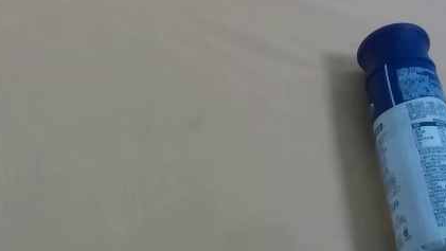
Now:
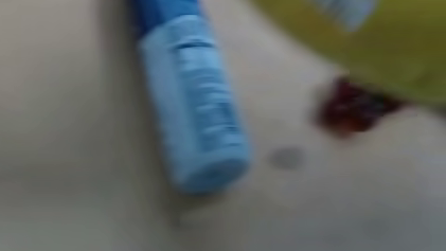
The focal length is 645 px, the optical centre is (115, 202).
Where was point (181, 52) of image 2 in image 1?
[423, 129]
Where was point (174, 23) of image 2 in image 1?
[417, 102]
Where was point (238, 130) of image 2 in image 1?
out of view
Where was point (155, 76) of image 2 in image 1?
[390, 150]
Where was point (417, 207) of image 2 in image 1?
out of view
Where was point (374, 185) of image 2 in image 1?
out of view
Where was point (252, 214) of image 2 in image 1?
out of view
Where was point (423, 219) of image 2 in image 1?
out of view
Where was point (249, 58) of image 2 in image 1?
out of view
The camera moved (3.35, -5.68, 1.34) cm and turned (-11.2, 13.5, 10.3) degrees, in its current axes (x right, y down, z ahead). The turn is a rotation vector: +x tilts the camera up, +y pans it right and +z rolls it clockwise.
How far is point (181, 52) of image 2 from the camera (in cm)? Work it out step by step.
Same point in image 1: (423, 129)
Lens distortion: small
Corrected for the turn = (423, 129) rotated by (11.2, -13.5, -10.3) degrees = (235, -32)
Parallax in y = -32 - 52 = -84 px
Pixels from centre = -32 - 202 = -234 px
Depth = (focal length × move down - pixels from centre × move ahead) / parallax = (645 × (-5.68) - (-234) × 1.34) / (-84) = (-3663.6 - (-313.56)) / (-84) = -3350.04 / (-84) = 39.9 cm
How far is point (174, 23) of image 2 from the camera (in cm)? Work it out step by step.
Same point in image 1: (417, 102)
Lens distortion: small
Corrected for the turn = (417, 102) rotated by (11.2, -13.5, -10.3) degrees = (226, -59)
Parallax in y = -59 - 23 = -82 px
Pixels from centre = -59 - 202 = -261 px
Depth = (focal length × move down - pixels from centre × move ahead) / parallax = (645 × (-5.68) - (-261) × 1.34) / (-82) = (-3663.6 - (-349.74)) / (-82) = -3313.86 / (-82) = 40.4 cm
